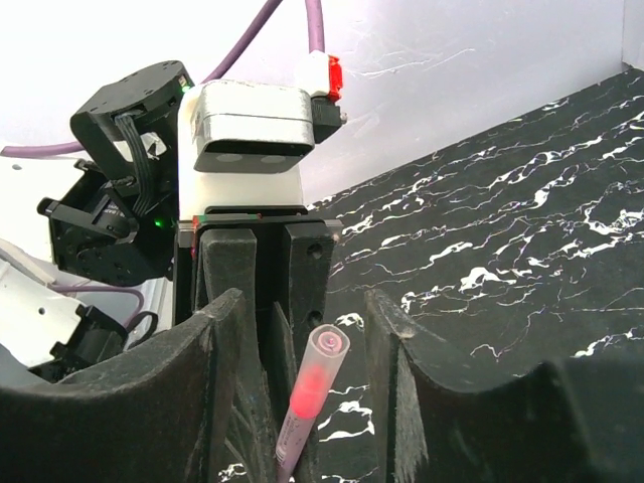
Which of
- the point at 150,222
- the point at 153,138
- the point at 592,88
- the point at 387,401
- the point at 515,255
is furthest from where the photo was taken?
the point at 592,88

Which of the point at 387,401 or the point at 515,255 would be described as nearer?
the point at 387,401

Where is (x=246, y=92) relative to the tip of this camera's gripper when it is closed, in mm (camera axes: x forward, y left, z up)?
(9, 21, 73)

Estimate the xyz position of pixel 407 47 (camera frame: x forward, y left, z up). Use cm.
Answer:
(60.6, -11.8, 26.9)

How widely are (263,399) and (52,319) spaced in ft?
1.116

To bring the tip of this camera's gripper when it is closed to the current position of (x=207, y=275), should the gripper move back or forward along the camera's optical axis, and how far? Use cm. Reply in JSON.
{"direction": "forward", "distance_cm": 3.1}

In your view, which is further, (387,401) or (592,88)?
(592,88)

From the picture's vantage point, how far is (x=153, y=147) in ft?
0.758

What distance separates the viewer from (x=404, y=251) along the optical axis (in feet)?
1.789

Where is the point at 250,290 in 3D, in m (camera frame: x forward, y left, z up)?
(0.187, 0.031, -0.021)

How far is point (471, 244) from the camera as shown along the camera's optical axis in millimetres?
512

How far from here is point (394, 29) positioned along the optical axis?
1.934 feet

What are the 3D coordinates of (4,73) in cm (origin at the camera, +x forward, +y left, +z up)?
(56.5, 41.2, 21.8)

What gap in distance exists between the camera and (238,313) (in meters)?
0.139

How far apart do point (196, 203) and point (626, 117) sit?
59.7cm

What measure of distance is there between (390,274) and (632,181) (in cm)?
29.0

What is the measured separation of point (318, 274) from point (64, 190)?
19.6 centimetres

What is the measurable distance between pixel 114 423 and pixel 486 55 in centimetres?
69.3

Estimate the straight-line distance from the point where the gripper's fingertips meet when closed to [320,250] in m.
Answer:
0.053

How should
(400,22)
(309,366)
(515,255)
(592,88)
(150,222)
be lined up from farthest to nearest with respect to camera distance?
(592,88), (400,22), (515,255), (150,222), (309,366)

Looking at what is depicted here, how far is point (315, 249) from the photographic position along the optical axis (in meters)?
0.200

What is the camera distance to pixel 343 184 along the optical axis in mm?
695

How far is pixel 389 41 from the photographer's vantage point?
0.598m

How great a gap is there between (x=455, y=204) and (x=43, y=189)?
45.5 cm

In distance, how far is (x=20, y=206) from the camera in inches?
10.90

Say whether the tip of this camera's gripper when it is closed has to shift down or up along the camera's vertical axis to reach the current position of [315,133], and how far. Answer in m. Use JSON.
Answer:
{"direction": "up", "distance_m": 0.064}
